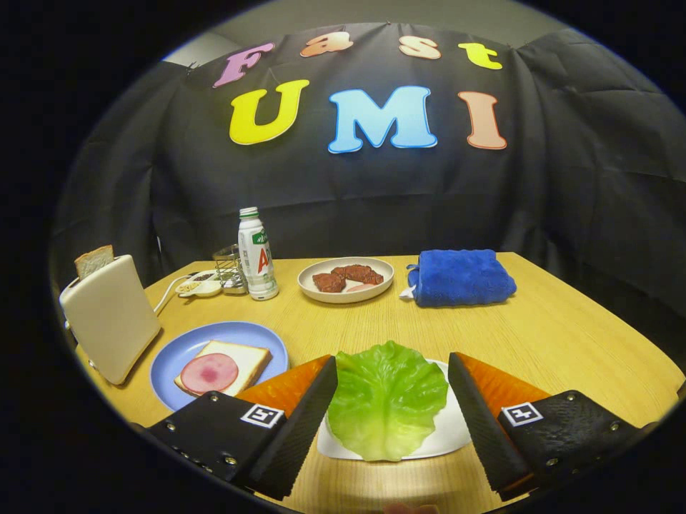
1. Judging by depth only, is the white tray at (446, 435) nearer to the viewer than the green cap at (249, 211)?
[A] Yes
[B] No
[A]
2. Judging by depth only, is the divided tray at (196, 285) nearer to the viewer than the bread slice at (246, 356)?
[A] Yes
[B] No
[B]
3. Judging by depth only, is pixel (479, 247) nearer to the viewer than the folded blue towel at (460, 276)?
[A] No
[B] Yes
[A]
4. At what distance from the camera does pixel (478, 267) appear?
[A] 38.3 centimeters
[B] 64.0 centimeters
[A]
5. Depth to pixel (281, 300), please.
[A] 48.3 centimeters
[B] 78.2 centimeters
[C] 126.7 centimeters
[A]
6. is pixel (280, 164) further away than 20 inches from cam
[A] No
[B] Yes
[B]
